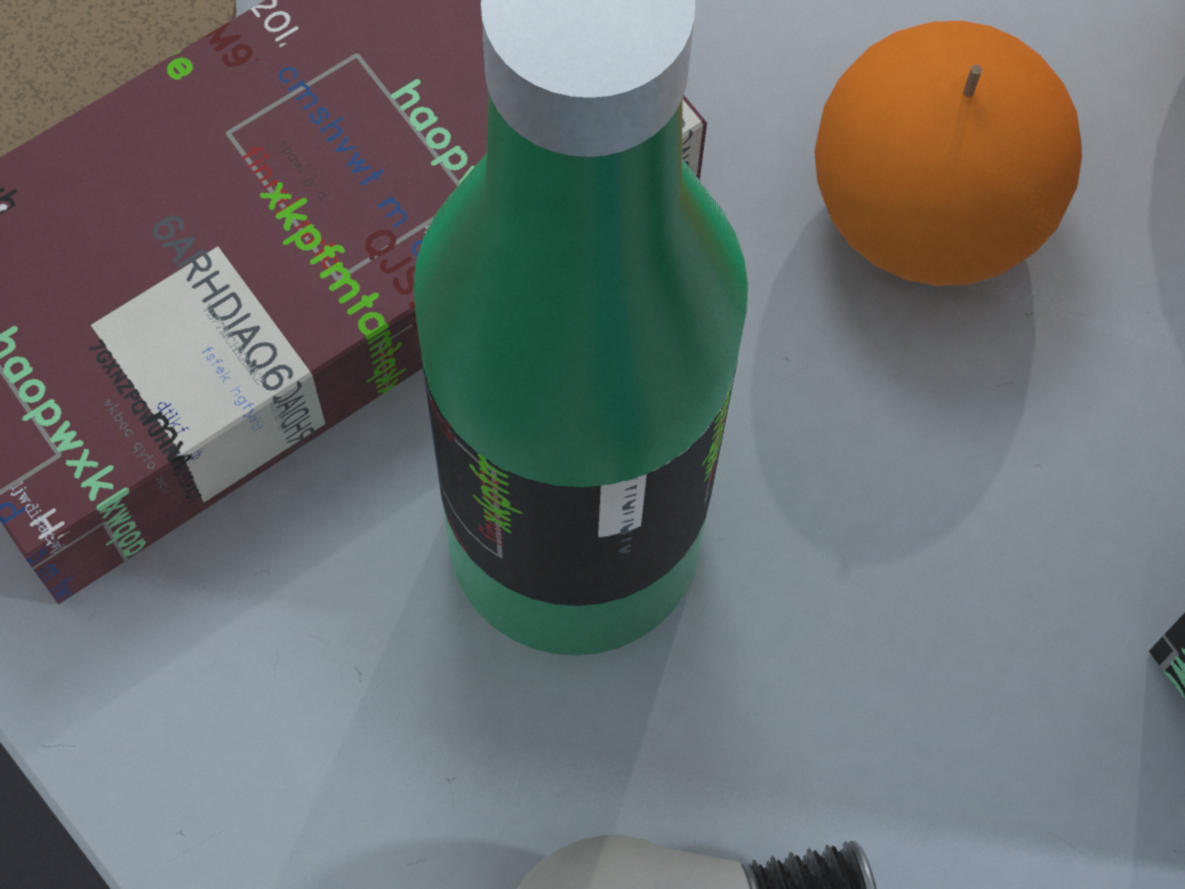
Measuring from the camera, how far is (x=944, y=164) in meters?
0.501

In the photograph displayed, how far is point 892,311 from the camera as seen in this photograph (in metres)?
0.547

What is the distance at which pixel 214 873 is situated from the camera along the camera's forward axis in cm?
49.5

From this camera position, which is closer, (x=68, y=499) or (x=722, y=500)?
(x=68, y=499)

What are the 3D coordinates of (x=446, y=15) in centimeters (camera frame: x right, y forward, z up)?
(-3.5, 53.4, 10.4)

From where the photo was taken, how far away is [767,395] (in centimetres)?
53.8

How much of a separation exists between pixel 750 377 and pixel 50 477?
168 mm

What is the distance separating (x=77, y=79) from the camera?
1.844 ft

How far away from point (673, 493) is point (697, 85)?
0.570 feet

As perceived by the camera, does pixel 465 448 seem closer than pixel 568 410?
No

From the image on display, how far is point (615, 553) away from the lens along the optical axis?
447 millimetres

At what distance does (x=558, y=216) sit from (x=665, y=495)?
0.328ft

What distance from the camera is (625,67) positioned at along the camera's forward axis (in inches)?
12.03

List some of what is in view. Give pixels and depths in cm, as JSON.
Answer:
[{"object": "bottle", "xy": [580, 329], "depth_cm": 36.4}]

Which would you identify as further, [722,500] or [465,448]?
[722,500]

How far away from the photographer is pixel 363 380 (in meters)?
0.522

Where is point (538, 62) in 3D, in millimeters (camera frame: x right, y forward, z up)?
(-7, 306, 53)

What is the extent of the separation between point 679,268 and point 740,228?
0.633 feet
